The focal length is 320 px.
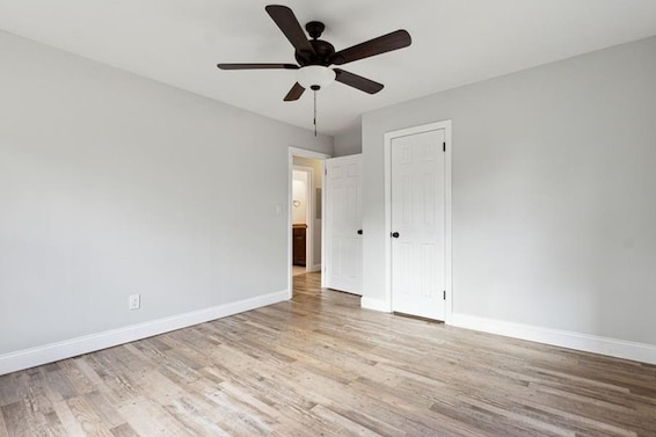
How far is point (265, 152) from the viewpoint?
168 inches

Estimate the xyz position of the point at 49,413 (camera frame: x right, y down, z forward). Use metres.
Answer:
(-1.67, 1.17, 1.87)

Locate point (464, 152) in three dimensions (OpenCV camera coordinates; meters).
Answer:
(1.42, -0.69, 3.37)

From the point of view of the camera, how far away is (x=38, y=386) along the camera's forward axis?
85.4 inches

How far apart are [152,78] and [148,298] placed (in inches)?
85.1

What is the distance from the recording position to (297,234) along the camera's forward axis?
7.42 m

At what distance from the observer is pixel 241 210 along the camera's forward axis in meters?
3.96

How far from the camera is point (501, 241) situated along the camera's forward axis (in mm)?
3138

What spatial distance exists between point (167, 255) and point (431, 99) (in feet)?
10.8

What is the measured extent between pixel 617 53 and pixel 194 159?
12.9 feet

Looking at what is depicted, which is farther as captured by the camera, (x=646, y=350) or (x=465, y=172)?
(x=465, y=172)

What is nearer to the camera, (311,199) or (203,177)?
(203,177)

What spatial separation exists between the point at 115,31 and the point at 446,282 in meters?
3.70

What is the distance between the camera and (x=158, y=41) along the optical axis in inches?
98.4

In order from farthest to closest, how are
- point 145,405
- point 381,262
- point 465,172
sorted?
point 381,262 → point 465,172 → point 145,405

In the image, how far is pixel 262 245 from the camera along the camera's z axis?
4202mm

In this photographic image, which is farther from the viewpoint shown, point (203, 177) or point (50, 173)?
point (203, 177)

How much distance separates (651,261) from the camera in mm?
2483

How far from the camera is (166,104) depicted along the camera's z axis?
3262mm

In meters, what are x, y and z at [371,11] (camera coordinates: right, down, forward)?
(0.29, -1.37, 2.15)

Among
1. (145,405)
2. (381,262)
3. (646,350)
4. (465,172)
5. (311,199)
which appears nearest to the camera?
(145,405)

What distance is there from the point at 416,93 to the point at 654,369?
123 inches

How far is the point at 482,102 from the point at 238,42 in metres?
2.39
